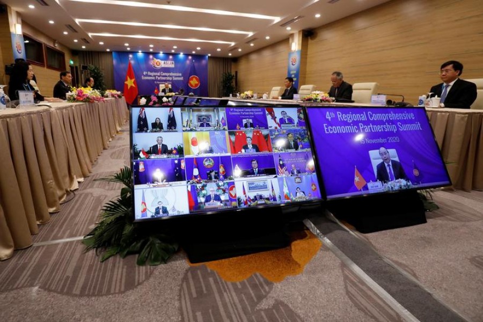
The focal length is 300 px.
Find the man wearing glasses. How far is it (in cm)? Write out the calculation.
Location: (454, 87)
Endpoints: (444, 63), (463, 108)
Apparent span = √((463 - 444)² + (108 - 63)²) = 49 px
Physical span ≈ 69.2 cm
Distance from the camera = focal length × physical span / apparent span = 300 × 69.2 / 49 = 423.7 cm
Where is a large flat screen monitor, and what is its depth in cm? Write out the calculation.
Location: (219, 160)
Endpoints: (132, 162), (313, 159)
Apparent span = √((313 - 132)² + (162 - 159)²) = 181 px
Physical span ≈ 131.9 cm
Distance from the camera = focal length × physical span / apparent span = 300 × 131.9 / 181 = 218.6 cm
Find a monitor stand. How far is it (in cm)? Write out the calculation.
Location: (232, 233)
Endpoints: (180, 240), (285, 228)
Apparent span = √((285 - 180)² + (240 - 228)²) = 106 px
Physical span ≈ 78.9 cm
Distance from the camera = focal length × physical span / apparent span = 300 × 78.9 / 106 = 223.3 cm
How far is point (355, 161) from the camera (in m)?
2.537
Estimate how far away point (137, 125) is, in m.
2.146
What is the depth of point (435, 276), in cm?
208.1
